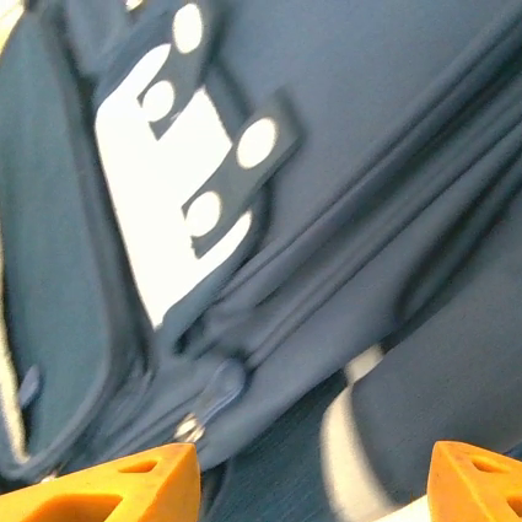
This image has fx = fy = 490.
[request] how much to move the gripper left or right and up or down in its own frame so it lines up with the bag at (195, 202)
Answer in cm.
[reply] To line the gripper up with the bag at (195, 202) in its own frame, it should move 4.3 centimetres to the left and 2.4 centimetres up.
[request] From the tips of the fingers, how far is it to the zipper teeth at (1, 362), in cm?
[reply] Something like 23.0 centimetres.
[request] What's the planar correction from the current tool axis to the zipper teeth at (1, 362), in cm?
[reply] You'd move 16.6 centimetres to the left and 7.5 centimetres down.
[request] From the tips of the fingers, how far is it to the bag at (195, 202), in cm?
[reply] Something like 11.0 centimetres.
